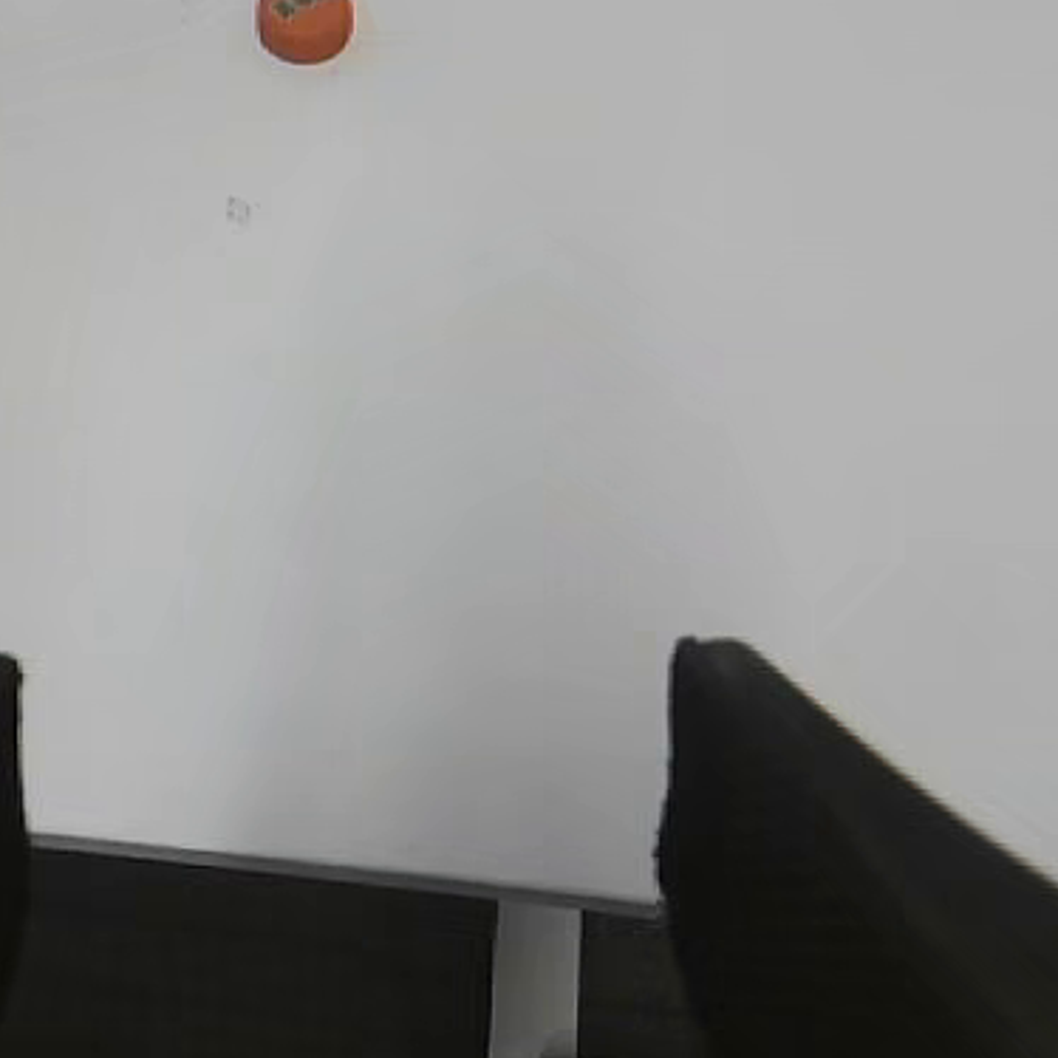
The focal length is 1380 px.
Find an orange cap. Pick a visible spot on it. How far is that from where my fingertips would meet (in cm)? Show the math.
Where the fingertips would meet: at (355, 757), depth ≈ 12.1 cm
Orange cap: at (301, 15), depth ≈ 43.6 cm
Ahead = object depth - fingertip depth = 43.6 - 12.1 = 31.5 cm
Right of the fingertips ≈ -2.0 cm
Down from the fingertips ≈ -16.7 cm
Distance = √(ahead² + right² + down²) = √(31.5² + (-2.0)² + (-16.7)²) = 35.7 cm
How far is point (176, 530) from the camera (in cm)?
37.2
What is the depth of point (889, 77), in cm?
46.7
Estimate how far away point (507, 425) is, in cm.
39.4
